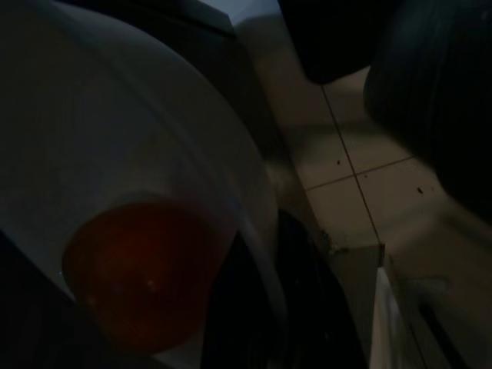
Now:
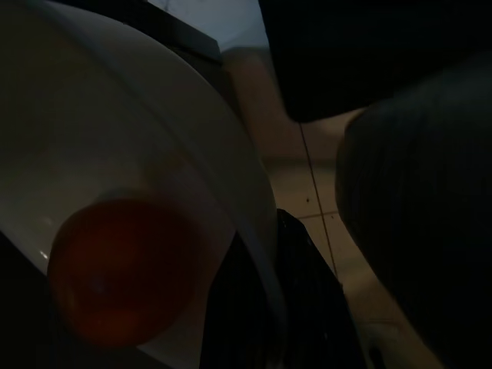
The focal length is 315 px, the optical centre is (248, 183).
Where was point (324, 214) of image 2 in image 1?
[357, 174]
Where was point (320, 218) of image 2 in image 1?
[354, 179]
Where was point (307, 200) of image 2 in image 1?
[338, 162]
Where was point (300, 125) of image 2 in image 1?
[322, 87]
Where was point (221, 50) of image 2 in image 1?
[234, 23]
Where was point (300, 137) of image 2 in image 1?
[323, 99]
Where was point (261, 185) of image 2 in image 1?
on the gripper
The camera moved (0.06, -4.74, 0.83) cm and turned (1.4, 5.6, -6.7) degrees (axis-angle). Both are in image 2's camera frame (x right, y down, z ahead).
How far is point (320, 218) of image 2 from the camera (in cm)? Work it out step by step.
In image 1: (354, 179)
Lens distortion: small
With the camera's turn undone = (354, 179) rotated by (-1.4, -5.6, 6.7) degrees = (320, 197)
Disparity in y = 197 - 218 = -21 px
Pixels from centre = 197 - 183 = 14 px
Depth = (focal length × move down - pixels from centre × move ahead) / disparity = (315 × (-4.74) - 14 × 0.83) / (-21) = (-1493.1 - 11.62) / (-21) = -1504.72 / (-21) = 71.7 cm
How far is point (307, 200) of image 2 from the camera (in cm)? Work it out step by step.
In image 1: (338, 162)
Lens distortion: small
With the camera's turn undone = (338, 162) rotated by (-1.4, -5.6, 6.7) degrees = (307, 179)
Disparity in y = 179 - 200 = -21 px
Pixels from centre = 179 - 183 = -4 px
Depth = (focal length × move down - pixels from centre × move ahead) / disparity = (315 × (-4.74) - (-4) × 0.83) / (-21) = (-1493.1 - (-3.32)) / (-21) = -1489.78 / (-21) = 70.9 cm
